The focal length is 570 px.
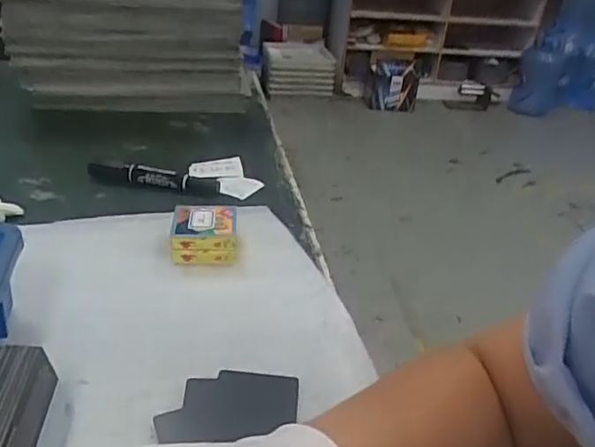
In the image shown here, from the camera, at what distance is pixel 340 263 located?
1.823 metres

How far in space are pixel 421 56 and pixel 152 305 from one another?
2500 millimetres

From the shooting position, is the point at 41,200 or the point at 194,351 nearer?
the point at 194,351

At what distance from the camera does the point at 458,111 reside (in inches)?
108.76

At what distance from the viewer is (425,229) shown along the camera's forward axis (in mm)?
1983

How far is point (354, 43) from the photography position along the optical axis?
2.708 metres

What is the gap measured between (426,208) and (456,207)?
4.33 inches

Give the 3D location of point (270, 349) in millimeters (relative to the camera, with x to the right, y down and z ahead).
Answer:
(-19, 89, 407)

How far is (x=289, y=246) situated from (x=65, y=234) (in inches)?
7.91

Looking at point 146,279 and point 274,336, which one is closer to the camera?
point 274,336

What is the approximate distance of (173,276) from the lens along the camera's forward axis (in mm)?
485

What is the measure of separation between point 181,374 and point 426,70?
259.2 centimetres

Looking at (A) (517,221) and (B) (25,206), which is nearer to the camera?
(B) (25,206)

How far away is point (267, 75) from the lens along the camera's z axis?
279.8cm

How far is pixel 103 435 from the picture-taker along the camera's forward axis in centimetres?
33.7

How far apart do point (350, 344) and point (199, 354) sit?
10.9 centimetres

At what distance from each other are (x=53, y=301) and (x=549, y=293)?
13.42 inches

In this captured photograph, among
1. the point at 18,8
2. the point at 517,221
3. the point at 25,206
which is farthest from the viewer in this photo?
the point at 517,221

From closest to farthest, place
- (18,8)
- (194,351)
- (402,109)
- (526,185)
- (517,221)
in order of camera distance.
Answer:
(194,351) < (18,8) < (517,221) < (526,185) < (402,109)

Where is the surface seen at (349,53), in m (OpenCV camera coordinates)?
(0.249, -0.820, 2.769)

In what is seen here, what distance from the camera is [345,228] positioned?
1989 mm

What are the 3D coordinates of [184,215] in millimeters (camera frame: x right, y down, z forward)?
(-100, -7, 508)

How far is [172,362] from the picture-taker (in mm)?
392
